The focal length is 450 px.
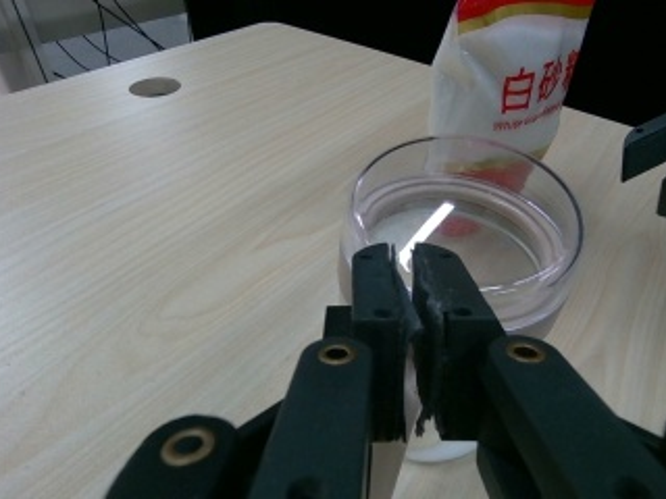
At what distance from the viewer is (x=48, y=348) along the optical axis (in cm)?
23.4

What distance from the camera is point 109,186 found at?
1.111 ft

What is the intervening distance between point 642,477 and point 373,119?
413mm

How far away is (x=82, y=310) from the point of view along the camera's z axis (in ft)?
0.826

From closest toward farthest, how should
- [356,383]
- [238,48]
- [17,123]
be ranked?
[356,383] < [17,123] < [238,48]

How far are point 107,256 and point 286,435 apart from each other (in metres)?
0.264

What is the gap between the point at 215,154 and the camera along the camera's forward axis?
14.75 inches

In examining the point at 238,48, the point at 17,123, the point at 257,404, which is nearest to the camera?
the point at 257,404

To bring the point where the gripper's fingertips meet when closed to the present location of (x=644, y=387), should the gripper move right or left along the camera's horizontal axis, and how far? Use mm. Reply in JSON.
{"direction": "right", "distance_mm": 137}

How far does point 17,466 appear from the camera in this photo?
19.1 cm

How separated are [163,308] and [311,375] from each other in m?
0.209

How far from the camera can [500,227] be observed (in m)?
0.166

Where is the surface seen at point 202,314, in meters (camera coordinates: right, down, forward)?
(-0.069, 0.035, 0.249)

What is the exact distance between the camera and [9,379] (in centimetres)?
22.1

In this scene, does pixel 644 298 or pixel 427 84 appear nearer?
pixel 644 298

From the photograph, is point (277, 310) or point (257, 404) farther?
point (277, 310)

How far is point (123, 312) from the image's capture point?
0.251m

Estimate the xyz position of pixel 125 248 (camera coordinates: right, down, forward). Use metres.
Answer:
(-0.127, -0.001, 0.288)

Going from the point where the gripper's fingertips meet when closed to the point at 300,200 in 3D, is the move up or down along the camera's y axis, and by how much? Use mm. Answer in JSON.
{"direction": "up", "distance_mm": 43}

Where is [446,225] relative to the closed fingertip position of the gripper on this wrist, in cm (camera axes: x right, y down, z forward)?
(2.5, -1.7, 5.6)

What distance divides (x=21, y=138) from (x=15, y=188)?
78mm

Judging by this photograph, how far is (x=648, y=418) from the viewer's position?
20.0 centimetres

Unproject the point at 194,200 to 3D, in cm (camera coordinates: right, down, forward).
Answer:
(-9.7, -3.5, 32.7)

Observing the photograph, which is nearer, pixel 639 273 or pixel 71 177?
pixel 639 273

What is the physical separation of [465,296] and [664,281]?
0.260 m

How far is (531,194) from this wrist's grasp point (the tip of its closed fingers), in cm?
8.4

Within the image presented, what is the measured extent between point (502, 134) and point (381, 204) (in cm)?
10.6
